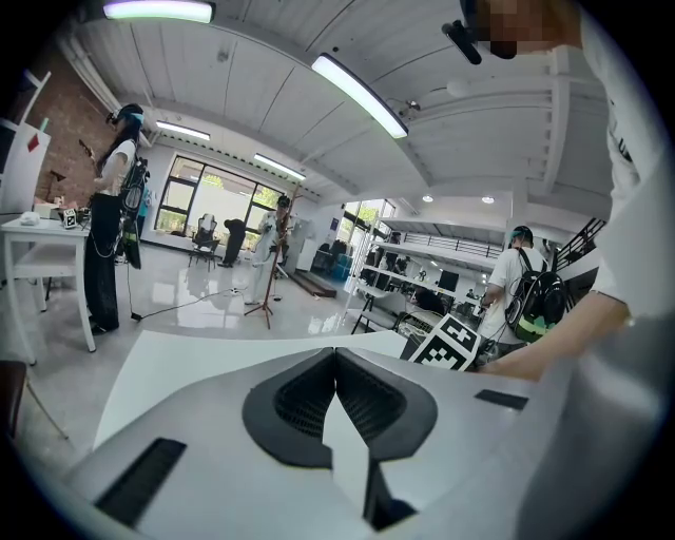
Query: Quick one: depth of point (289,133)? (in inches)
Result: 88.1 in
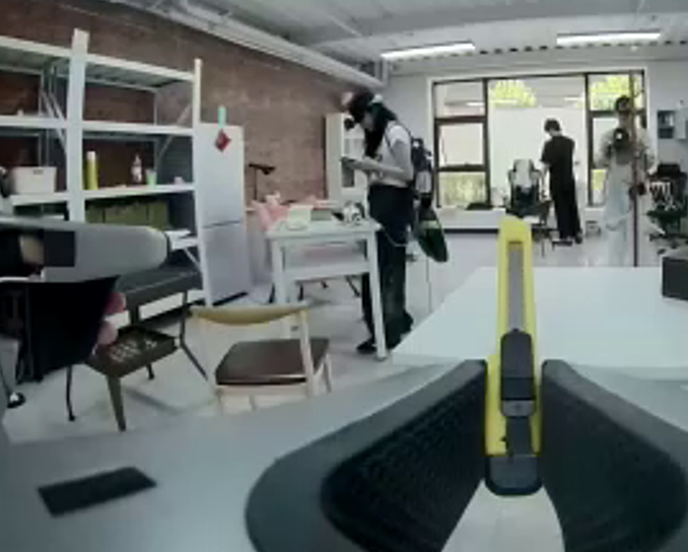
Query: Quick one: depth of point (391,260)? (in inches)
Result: 93.0 in
